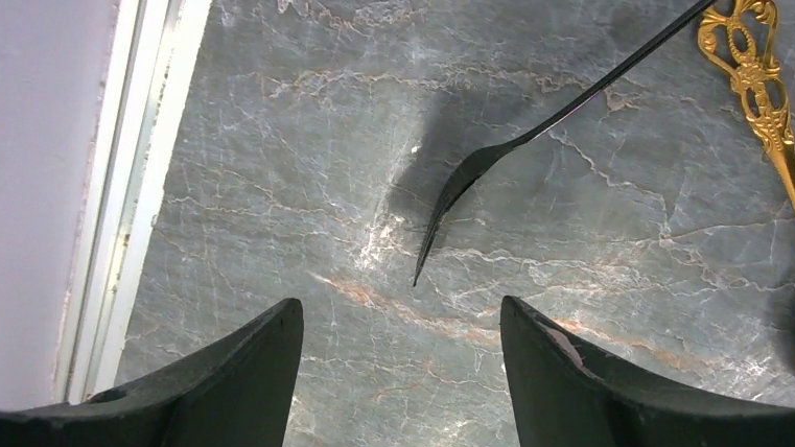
[request] Left or right: which way must the jaws travel to line up with the gold spoon?
[reply] right
[request] Camera distance of the gold spoon? Measure in millimeters.
[reply] Maybe 137 mm.
